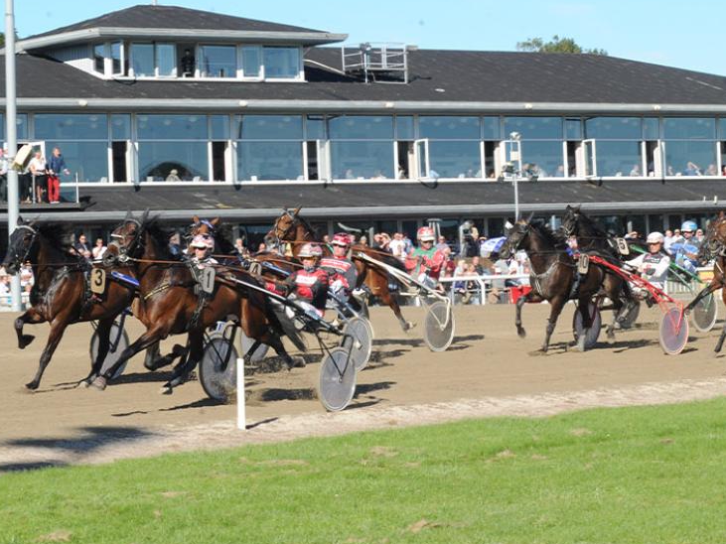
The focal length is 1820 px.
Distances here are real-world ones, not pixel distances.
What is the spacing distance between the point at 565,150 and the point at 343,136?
699cm

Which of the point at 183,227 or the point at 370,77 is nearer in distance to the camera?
the point at 183,227

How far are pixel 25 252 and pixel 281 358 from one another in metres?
3.03

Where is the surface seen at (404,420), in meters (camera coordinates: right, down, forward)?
(0.40, 1.42, 17.46)

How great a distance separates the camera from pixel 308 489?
12614mm

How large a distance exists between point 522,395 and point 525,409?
1362mm

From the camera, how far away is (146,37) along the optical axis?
146 ft

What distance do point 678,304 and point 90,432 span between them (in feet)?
36.2

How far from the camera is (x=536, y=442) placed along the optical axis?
15.1 m

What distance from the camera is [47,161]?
4082cm

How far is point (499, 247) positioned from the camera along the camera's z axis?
25.9 m

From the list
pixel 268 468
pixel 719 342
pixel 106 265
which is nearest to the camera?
pixel 268 468

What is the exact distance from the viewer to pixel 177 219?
134 feet

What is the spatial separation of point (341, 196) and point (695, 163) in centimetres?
1297

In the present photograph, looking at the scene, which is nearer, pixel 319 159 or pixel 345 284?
pixel 345 284

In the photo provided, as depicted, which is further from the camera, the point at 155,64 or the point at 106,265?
the point at 155,64

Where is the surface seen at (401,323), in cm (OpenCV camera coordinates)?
(55, 73, 2607)

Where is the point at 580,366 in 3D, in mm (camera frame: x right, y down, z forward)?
(2768, 1207, 23171)

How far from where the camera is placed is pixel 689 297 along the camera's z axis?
36.6 meters

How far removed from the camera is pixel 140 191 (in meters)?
42.5

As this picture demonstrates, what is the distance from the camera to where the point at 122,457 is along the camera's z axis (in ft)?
48.9

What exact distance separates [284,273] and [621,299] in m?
6.26

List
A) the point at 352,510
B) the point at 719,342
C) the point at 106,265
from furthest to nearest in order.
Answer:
the point at 719,342 → the point at 106,265 → the point at 352,510
